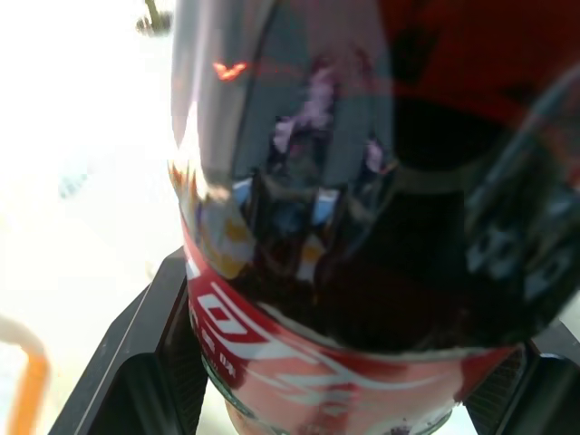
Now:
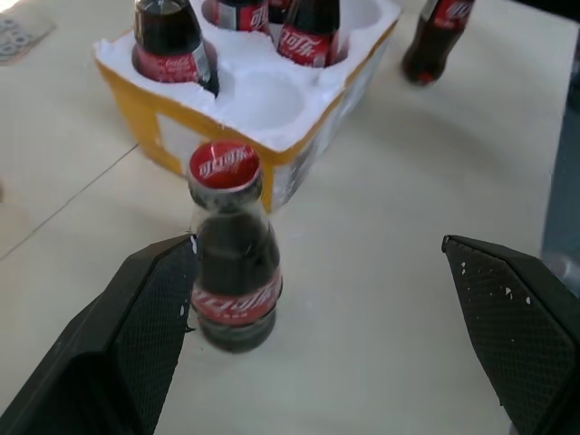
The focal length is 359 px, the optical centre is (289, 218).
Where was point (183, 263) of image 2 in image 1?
on the gripper
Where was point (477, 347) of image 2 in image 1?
on the gripper
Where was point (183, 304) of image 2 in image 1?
on the gripper
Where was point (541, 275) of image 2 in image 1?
on the gripper
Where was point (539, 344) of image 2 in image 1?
on the gripper
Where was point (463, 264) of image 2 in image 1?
on the gripper
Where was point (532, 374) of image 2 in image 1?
on the gripper
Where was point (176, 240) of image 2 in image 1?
on the gripper
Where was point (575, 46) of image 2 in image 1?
out of view
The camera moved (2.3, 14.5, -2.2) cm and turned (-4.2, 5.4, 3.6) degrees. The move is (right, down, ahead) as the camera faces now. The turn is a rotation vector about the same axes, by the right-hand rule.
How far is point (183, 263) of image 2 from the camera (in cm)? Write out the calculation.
In image 1: it moves with the camera, so can't triangulate
Depth by eye ≈ 9.0 cm
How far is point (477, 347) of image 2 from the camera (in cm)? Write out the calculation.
In image 1: it moves with the camera, so can't triangulate
Depth by eye ≈ 8.5 cm
